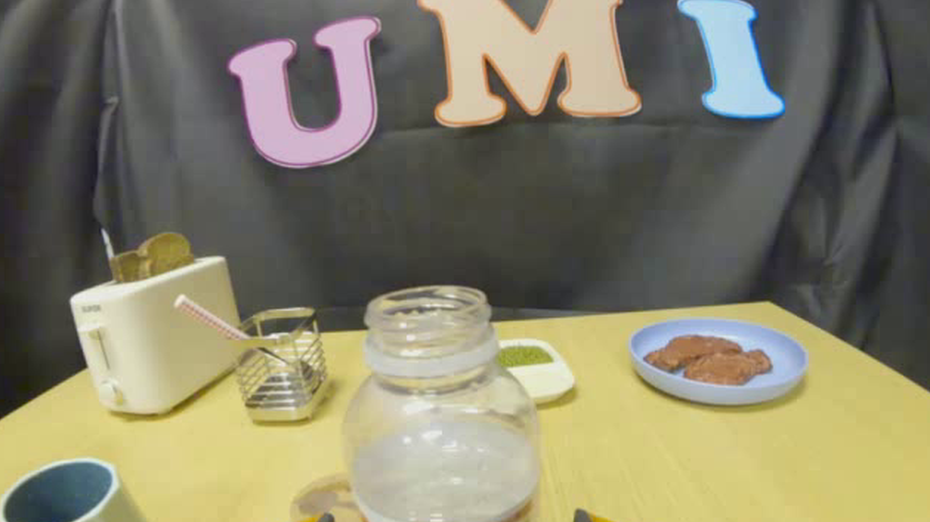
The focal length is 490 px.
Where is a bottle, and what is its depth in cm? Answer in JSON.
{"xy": [444, 422], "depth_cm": 13.0}
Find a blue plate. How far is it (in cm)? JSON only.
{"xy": [753, 336], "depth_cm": 46.5}
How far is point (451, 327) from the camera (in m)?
0.131
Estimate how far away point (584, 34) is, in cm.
62.5
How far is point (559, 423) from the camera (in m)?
0.379
